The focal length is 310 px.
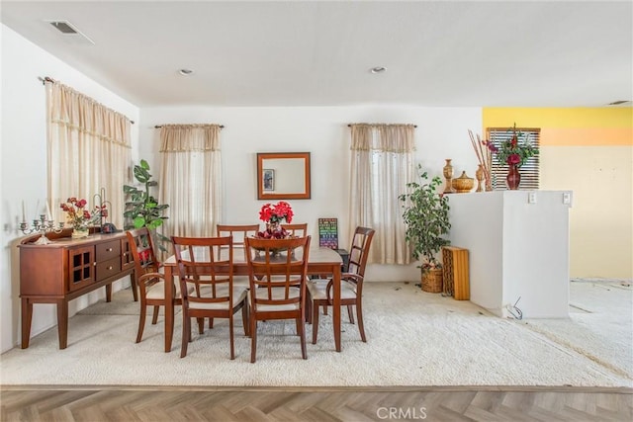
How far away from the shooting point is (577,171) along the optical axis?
15.9 feet

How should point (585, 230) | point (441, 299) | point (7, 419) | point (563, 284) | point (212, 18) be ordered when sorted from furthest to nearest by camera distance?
point (585, 230) → point (441, 299) → point (563, 284) → point (212, 18) → point (7, 419)

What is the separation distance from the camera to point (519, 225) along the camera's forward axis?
10.6 ft

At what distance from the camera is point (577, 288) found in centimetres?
436

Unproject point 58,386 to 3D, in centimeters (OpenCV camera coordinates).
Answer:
(-171, 117, 208)

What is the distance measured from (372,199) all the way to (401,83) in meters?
1.63

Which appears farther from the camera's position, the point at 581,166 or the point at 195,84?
the point at 581,166

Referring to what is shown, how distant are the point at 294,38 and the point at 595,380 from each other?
3445 millimetres

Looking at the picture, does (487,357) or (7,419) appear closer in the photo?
(7,419)

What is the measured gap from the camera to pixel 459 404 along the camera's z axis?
1.89 m

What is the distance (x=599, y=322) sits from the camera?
3.13 m

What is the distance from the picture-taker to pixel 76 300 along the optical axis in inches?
134

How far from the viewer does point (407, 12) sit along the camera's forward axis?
2389 millimetres

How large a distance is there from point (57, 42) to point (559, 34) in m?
4.43

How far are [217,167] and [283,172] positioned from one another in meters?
0.98

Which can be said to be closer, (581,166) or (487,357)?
(487,357)

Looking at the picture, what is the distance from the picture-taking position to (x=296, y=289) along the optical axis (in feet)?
10.5

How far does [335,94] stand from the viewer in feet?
13.7

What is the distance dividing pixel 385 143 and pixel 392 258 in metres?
1.72

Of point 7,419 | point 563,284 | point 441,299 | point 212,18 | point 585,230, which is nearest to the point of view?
point 7,419

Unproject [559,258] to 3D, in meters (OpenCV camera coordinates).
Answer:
(2.50, 0.49, 3.21)

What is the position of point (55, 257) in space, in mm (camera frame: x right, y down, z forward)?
(-2109, 376, 2527)

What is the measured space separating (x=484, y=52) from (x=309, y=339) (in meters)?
3.19
